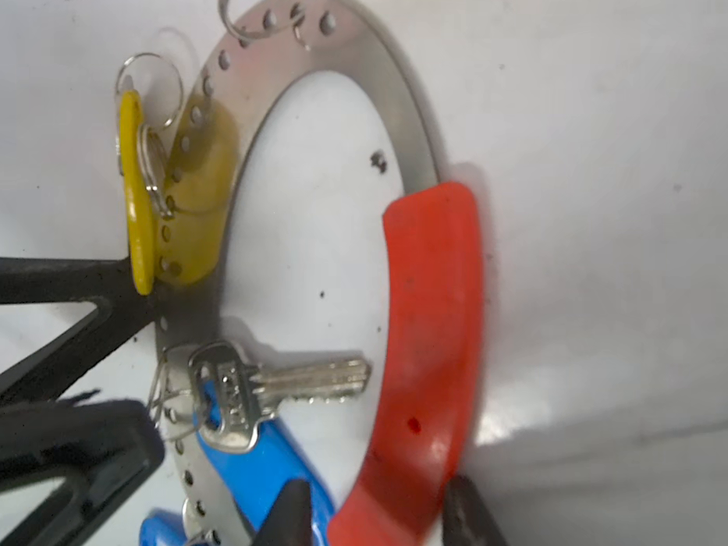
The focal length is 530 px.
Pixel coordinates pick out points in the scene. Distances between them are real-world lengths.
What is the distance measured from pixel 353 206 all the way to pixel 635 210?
0.050 m

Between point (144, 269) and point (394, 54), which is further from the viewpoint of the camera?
point (144, 269)

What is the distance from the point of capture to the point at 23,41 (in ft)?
0.572

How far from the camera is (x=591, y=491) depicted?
8.6 centimetres

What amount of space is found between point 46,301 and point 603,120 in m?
0.134

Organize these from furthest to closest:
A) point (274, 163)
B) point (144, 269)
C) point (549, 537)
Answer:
point (144, 269)
point (274, 163)
point (549, 537)

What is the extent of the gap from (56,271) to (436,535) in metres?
0.107

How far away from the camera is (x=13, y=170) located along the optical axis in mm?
196

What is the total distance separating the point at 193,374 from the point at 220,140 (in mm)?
57

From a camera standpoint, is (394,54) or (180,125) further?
(180,125)

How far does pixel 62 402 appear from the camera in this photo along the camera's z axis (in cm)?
9.7

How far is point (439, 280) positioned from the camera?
0.090 m

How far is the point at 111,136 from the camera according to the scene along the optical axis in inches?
5.96

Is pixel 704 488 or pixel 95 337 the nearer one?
pixel 704 488

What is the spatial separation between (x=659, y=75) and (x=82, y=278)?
134mm

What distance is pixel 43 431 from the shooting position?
0.092 m

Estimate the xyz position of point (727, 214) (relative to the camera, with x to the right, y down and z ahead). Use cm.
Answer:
(4.7, -0.7, 6.6)

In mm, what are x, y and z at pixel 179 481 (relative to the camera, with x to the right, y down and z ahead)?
(-54, 56, 162)

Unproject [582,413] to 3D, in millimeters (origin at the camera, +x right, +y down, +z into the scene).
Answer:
(34, 20, 84)

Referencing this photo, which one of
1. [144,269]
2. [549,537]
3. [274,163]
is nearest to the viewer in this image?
[549,537]

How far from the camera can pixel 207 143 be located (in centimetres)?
12.3

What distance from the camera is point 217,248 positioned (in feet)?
0.423

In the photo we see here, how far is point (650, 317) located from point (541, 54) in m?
0.039
